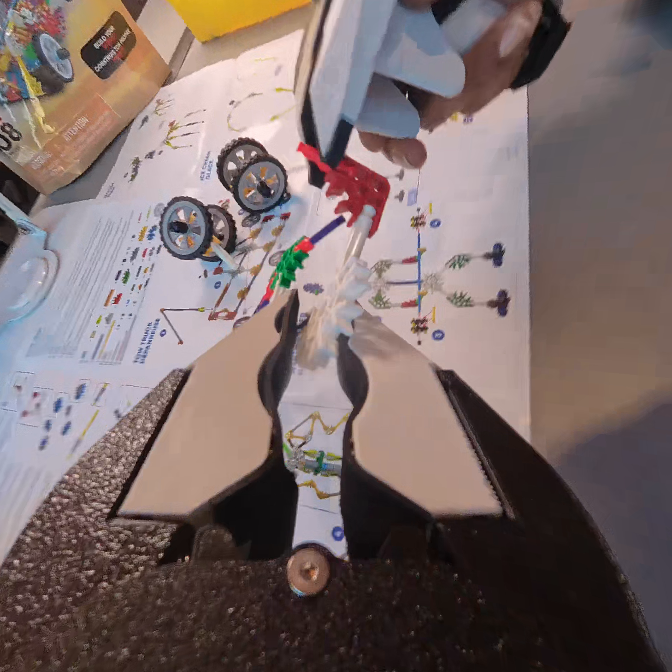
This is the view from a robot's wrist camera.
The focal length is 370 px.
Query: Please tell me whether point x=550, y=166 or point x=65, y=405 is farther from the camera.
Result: point x=65, y=405
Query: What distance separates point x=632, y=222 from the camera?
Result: 7.9 in
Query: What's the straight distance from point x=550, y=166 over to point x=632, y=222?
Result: 2.2 in
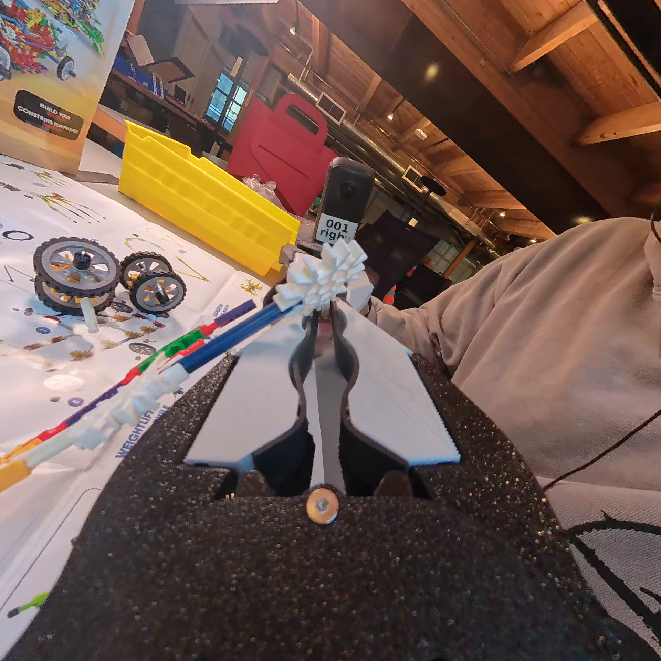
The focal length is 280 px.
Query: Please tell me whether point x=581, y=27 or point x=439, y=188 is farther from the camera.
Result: point x=439, y=188
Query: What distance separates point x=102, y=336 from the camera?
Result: 8.1 in
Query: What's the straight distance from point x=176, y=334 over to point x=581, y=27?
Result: 157.8 in
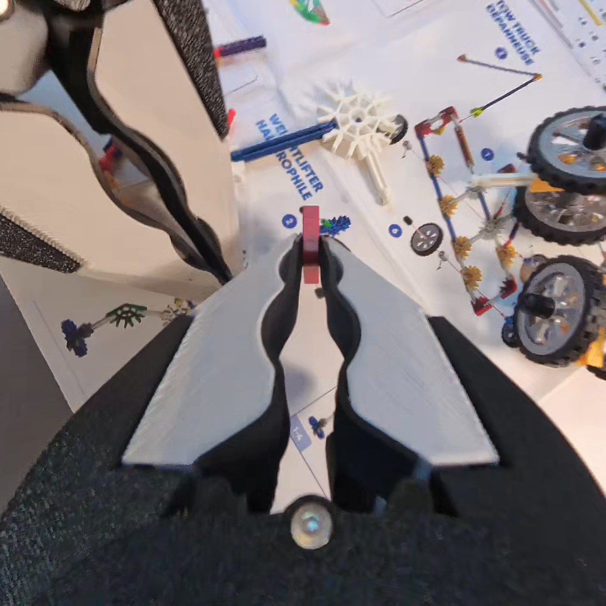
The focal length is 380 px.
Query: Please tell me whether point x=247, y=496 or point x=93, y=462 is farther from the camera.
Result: point x=247, y=496
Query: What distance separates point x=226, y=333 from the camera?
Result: 3.6 in
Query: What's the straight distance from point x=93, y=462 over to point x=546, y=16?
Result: 10.8 in
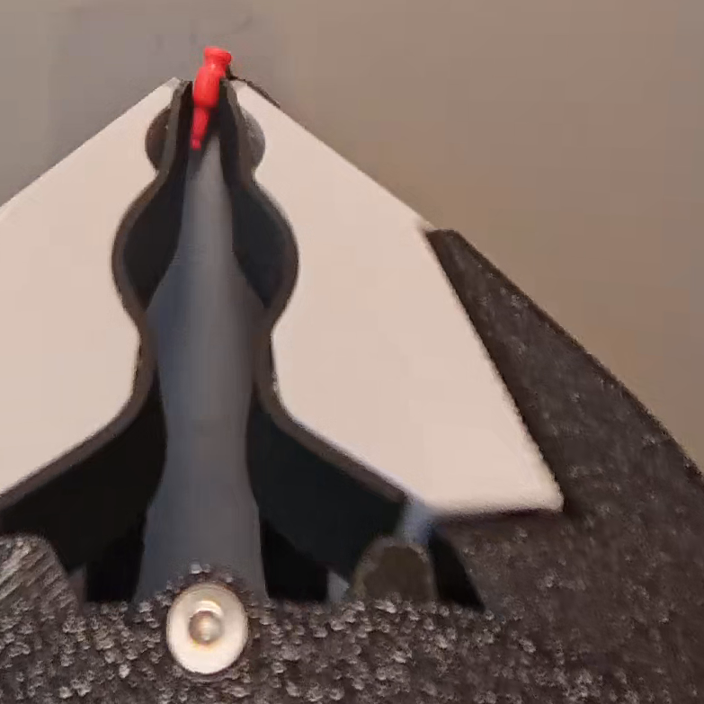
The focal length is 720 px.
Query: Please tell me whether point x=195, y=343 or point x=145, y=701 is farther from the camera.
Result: point x=195, y=343
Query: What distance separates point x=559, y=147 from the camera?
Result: 6.4 in
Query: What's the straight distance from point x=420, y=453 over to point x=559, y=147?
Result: 4.3 in
